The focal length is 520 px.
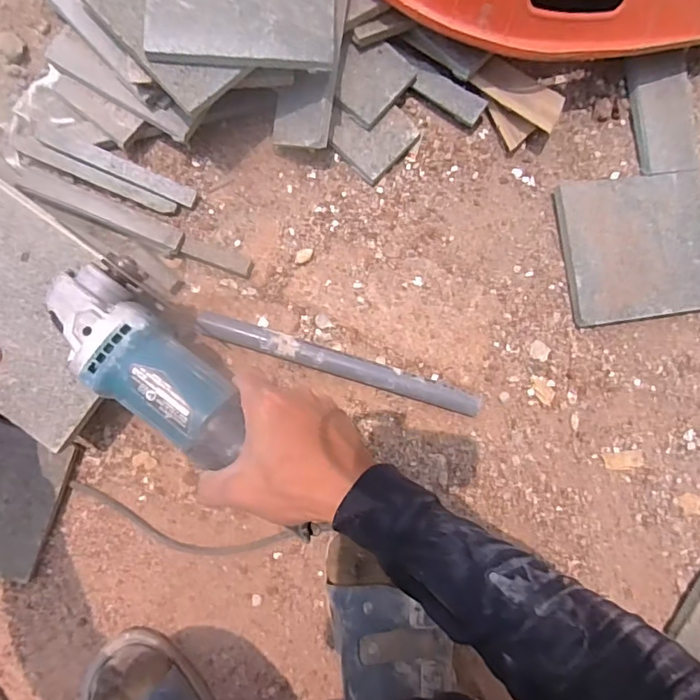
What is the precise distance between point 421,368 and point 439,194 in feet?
0.569

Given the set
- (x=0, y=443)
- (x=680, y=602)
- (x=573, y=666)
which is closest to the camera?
(x=573, y=666)

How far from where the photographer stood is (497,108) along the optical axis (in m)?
0.513

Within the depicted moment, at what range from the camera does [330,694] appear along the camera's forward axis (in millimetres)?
478

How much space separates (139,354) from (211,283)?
180mm

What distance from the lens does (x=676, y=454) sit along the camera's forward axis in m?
0.528

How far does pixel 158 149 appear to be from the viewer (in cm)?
51.8

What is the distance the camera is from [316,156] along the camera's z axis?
518mm

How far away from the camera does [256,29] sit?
1.386 feet

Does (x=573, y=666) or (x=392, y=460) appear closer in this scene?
(x=573, y=666)

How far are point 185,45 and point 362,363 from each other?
29.6 centimetres

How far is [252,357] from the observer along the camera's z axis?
50.0 centimetres

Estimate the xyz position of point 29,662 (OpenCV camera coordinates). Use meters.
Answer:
(-0.298, 0.291, 0.474)

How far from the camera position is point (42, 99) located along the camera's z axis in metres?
0.488

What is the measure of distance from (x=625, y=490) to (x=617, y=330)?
0.518ft

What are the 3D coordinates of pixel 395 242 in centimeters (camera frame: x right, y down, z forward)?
(4.4, -10.5, 51.3)

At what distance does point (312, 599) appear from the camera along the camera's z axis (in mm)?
486

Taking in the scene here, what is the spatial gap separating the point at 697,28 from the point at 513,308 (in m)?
0.294

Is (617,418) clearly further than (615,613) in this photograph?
Yes

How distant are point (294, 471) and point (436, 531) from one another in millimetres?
86

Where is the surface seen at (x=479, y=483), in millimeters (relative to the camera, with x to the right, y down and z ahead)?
(123, 127, 498)

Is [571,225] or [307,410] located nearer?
[307,410]

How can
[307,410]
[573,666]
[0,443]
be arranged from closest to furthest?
[573,666] → [307,410] → [0,443]
